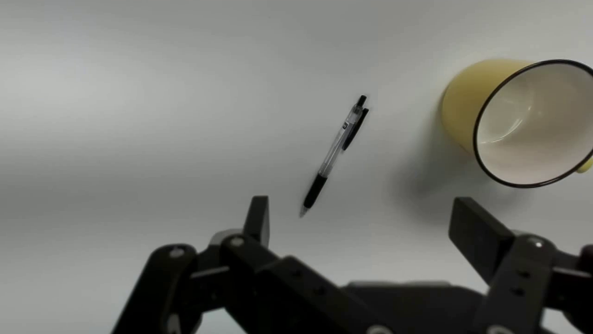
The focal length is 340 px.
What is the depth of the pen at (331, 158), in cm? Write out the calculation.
Actual size ≈ 14.8 cm
Endpoints: (300, 216), (366, 97)
Apparent size = √((366 - 300)² + (216 - 97)²) = 136 px
Depth = focal length · actual size / apparent size = 340 · 14.8 / 136 = 37.0 cm
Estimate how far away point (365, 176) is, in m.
0.365
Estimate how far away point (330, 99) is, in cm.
33.3
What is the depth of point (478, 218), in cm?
13.6
